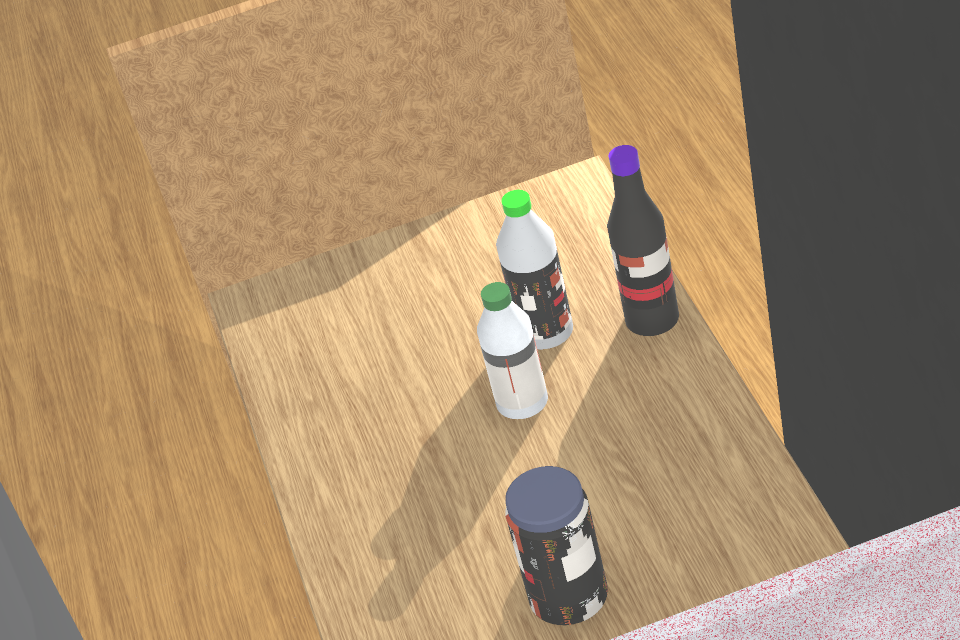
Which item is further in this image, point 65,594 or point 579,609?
point 65,594

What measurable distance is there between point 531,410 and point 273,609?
4.065ft

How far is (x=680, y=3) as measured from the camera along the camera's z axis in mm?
4216

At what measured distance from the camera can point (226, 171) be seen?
90.76 inches

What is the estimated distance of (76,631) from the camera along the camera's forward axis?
259.1 cm

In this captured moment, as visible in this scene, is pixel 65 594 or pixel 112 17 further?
pixel 112 17

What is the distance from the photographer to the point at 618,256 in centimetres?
205.5

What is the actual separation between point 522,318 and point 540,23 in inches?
18.60

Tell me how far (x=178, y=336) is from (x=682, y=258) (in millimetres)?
972

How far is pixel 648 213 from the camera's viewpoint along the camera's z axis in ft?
6.63

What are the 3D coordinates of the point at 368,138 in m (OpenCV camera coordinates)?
(-0.134, -0.219, 2.338)

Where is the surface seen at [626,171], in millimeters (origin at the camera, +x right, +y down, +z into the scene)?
(150, -152, 1984)

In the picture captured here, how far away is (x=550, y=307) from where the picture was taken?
210.0cm

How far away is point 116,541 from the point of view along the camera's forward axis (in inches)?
132.01

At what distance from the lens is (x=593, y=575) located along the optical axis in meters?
1.82

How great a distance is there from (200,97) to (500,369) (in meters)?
0.51

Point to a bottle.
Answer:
(640, 250)
